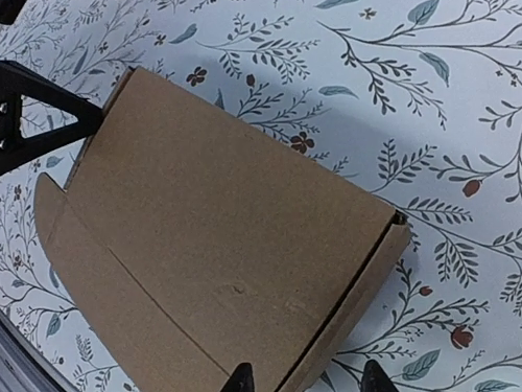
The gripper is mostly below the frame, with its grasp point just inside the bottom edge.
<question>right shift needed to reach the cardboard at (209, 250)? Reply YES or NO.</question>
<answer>NO</answer>
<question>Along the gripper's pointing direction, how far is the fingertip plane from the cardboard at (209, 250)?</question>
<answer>About 6 centimeters, forward only.</answer>
